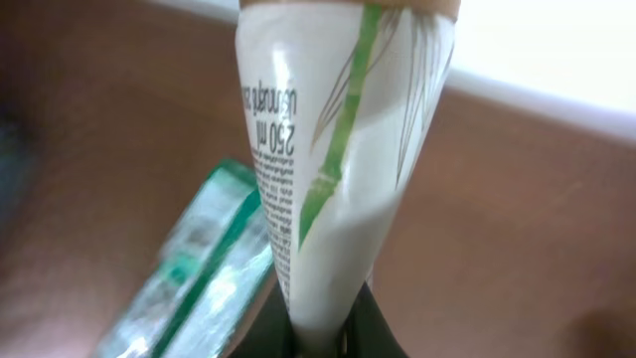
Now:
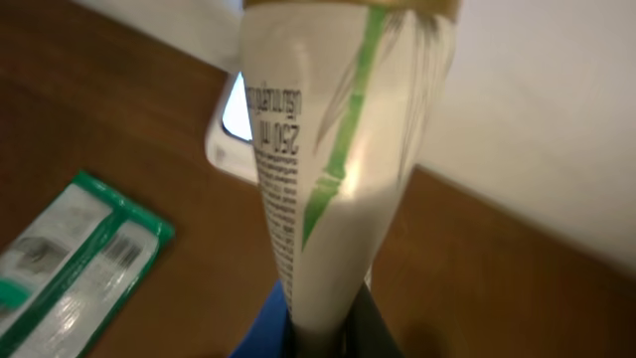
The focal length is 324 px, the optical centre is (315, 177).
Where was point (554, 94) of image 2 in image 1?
out of view
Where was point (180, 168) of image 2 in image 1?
hidden
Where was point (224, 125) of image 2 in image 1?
hidden
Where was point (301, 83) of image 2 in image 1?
moved
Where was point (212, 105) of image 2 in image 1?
hidden
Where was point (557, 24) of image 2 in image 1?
out of view
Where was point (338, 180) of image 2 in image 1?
moved
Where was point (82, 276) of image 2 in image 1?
[236, 249]
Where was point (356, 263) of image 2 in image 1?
on the gripper
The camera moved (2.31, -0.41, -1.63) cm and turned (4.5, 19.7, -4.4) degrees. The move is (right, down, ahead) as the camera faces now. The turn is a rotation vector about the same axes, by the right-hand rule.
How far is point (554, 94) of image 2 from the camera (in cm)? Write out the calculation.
In image 1: out of view, so can't triangulate
Estimated depth ≈ 31.0 cm
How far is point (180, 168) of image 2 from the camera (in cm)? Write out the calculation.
In image 1: hidden, so can't triangulate
Estimated depth ≈ 42.8 cm
